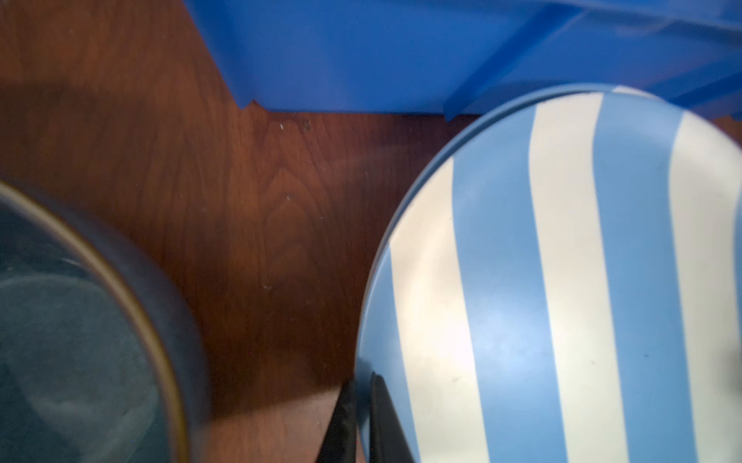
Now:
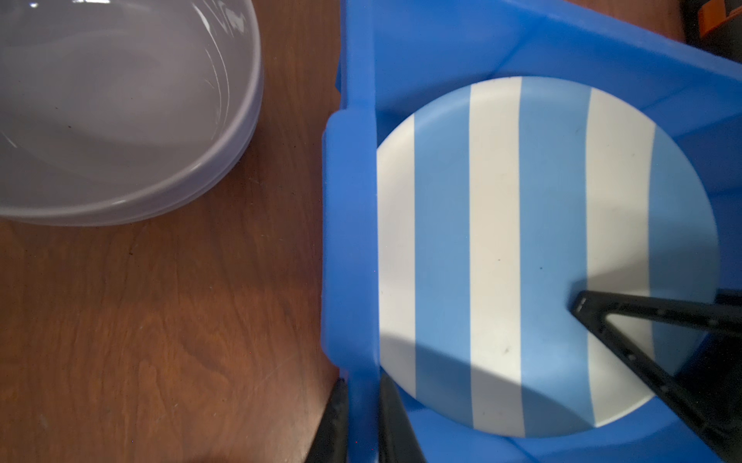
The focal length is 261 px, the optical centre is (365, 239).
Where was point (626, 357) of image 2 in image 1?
out of view
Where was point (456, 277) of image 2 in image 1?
out of view
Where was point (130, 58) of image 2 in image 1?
out of view
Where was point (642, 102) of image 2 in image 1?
out of view
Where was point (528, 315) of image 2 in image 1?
out of view
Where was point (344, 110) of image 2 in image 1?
moved
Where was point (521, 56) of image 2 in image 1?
out of view
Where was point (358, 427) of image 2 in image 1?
moved
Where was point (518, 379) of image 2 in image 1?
out of view
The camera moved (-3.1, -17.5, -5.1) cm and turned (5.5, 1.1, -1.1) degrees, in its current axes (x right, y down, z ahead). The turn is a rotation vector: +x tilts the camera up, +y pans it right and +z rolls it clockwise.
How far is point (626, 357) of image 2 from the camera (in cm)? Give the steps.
In image 1: out of view, so can't triangulate
Depth by eye ≈ 14.5 cm
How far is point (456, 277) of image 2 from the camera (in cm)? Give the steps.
In image 1: out of view, so can't triangulate
Depth by eye ≈ 14.5 cm
